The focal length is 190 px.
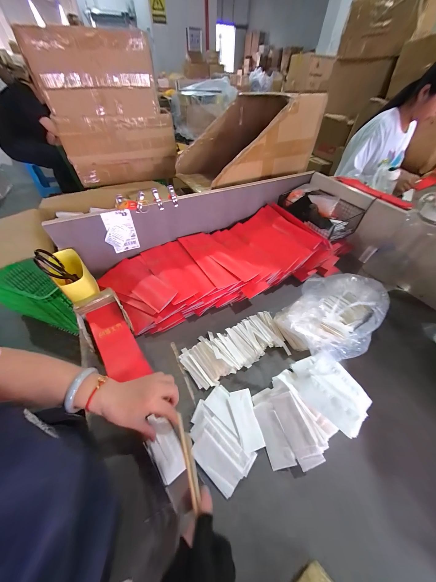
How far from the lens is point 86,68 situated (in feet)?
2.52

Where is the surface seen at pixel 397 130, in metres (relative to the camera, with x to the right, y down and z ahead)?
(0.964, -0.862, 1.026)

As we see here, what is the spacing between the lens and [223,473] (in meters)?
0.34

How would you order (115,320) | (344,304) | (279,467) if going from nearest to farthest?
(279,467), (344,304), (115,320)

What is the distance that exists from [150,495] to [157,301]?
0.36 meters

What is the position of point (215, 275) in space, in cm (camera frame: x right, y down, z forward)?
(-0.8, -4.5, 55.0)

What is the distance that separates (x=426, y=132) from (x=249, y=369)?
1822 mm

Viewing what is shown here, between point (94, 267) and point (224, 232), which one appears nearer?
point (94, 267)

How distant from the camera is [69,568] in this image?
175 mm

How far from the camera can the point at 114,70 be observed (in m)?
0.84

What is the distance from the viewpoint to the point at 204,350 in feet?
1.53

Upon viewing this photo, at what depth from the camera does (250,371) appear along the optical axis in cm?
45.4

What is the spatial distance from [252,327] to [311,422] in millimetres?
230

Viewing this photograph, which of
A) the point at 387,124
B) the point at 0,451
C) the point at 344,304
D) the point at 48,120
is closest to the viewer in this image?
the point at 0,451

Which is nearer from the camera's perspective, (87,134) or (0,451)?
(0,451)

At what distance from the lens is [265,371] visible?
453 millimetres

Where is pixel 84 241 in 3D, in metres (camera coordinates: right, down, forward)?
(-0.391, -0.145, 0.559)

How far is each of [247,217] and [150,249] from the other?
39.7 cm

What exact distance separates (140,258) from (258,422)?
565mm

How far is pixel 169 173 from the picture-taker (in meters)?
1.06

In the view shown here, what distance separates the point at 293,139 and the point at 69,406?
98.7 centimetres

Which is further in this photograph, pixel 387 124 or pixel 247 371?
pixel 387 124

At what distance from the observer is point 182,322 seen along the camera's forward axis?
0.53 meters
